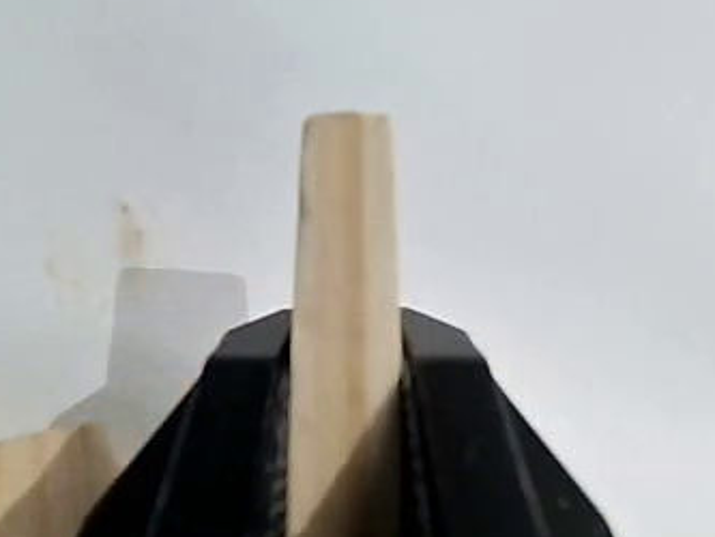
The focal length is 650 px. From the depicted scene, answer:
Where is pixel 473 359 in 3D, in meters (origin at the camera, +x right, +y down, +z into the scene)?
(0.014, 0.011, 0.076)

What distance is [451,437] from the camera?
64 mm

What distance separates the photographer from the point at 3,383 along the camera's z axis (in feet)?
0.353

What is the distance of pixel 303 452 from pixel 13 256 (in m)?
0.078

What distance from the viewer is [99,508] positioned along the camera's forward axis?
60mm

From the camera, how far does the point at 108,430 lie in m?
0.109

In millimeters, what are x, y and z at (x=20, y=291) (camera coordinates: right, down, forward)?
(-60, 4, 115)

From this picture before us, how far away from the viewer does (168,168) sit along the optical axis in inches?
5.32

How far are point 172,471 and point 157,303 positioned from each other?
6.6 centimetres

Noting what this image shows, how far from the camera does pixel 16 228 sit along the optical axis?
12.0cm

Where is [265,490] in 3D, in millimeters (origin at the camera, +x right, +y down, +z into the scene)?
(-9, 21, 60)

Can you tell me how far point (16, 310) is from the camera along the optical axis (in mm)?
114

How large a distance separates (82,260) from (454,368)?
3.11 inches

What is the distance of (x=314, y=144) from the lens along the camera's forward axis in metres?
0.090

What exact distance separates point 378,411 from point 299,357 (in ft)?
0.036

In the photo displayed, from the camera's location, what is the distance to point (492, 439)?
6.4cm

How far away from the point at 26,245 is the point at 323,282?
69 millimetres
